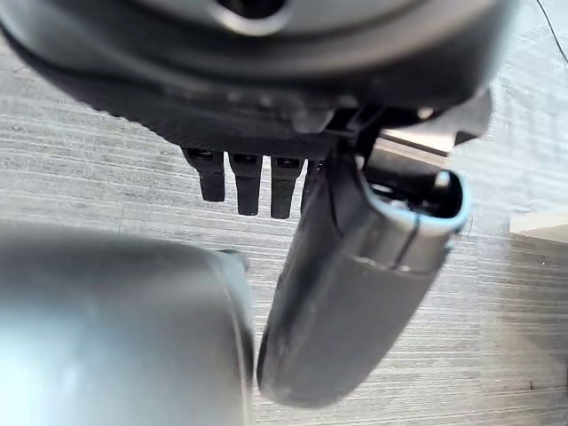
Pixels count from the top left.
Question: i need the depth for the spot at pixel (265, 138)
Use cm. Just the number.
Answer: 7.7

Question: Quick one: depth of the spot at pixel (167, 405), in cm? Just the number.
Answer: 9.8

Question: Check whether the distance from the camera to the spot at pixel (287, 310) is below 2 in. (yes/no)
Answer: no

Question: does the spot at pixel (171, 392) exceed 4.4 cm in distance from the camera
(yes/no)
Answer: yes

